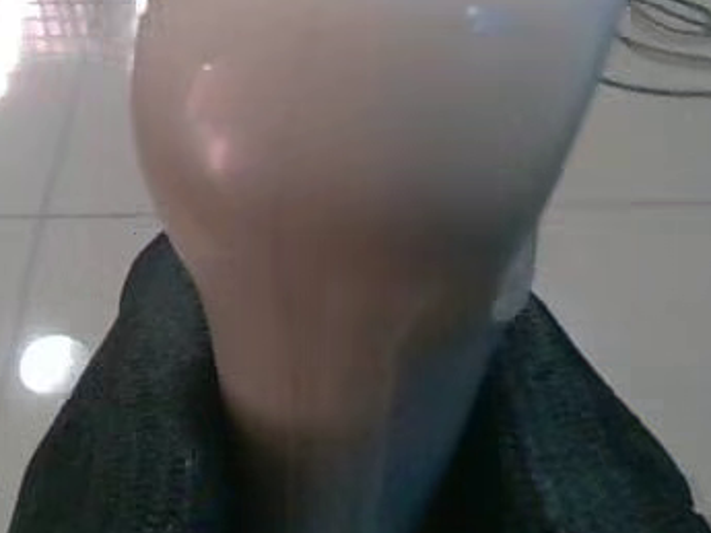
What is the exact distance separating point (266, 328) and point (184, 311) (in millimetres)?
14

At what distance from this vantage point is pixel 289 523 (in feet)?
0.226

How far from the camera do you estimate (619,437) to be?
0.069m

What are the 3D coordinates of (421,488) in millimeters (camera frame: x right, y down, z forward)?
(5, 17, 68)

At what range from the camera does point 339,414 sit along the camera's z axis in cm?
5.9

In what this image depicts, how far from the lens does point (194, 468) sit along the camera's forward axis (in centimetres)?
6.1

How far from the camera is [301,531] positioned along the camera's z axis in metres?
0.069

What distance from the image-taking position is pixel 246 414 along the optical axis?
0.062 m

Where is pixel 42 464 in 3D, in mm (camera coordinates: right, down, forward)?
(-25, 16, 66)

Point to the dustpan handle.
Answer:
(369, 120)

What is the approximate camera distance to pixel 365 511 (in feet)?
0.221

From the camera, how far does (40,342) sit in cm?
87.7
